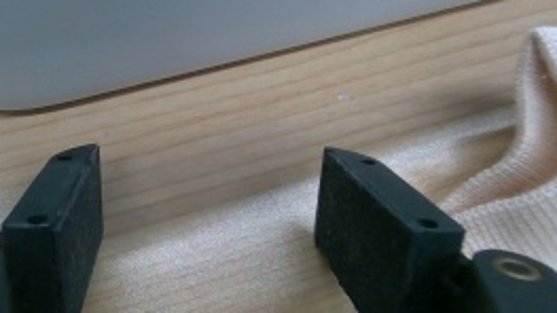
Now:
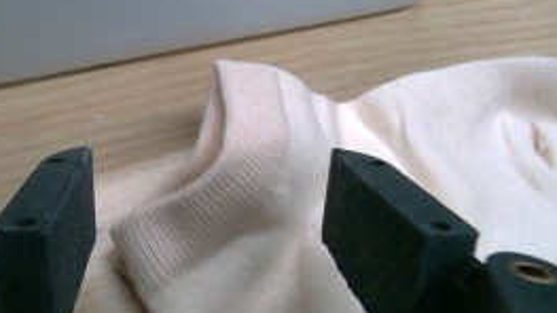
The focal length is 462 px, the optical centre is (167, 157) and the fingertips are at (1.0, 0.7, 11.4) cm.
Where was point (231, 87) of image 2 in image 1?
out of view
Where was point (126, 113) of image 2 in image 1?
[373, 93]
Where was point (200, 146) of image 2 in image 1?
[528, 139]
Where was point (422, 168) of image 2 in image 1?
out of view
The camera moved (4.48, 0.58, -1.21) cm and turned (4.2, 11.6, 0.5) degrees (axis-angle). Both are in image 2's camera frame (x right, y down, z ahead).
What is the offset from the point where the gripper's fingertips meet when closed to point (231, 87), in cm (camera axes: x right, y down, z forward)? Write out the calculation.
In image 1: out of view, so can't triangulate
Estimated depth ≈ 12.2 cm
Right of the camera = (x − centre x) × depth ÷ focal length = (231 − 167) × 12.2 ÷ 462 = 1.7 cm
Down from the camera = (y − centre y) × depth ÷ focal length = (87 − 157) × 12.2 ÷ 462 = -1.8 cm
From the fingertips = (right, down, depth) − fingertips = (1.7, -1.8, 12.2) − (1.0, 0.7, 11.4) = (0.7, -2.5, 0.8) cm
Between the fingers? no
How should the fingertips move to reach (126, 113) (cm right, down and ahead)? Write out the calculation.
In image 1: (373, 93)
Lens distortion: small
With the camera's turn undone = (373, 93) rotated by (-4.2, -11.6, -0.5) degrees = (267, 129)
Shift in x = 267 − 126 = 141 px
Pixels from centre = 267 − 167 = 100 px
Depth = (focal length × move right − pixels from centre × move ahead) ÷ shift = (462 × 4.48 − 100 × (-1.21)) ÷ 141 = (2069.76 − (-121)) ÷ 141 = 2190.76 ÷ 141 = 15.5 cm
Right of the camera = (x − centre x) × depth ÷ focal length = (126 − 167) × 15.5 ÷ 462 = -1.4 cm
Down from the camera = (y − centre y) × depth ÷ focal length = (113 − 157) × 15.5 ÷ 462 = -1.5 cm
From the fingertips = (right, down, depth) − fingertips = (-1.4, -1.5, 15.5) − (1.0, 0.7, 11.4) = (-2.4, -2.2, 4.1) cm
Between the fingers? no
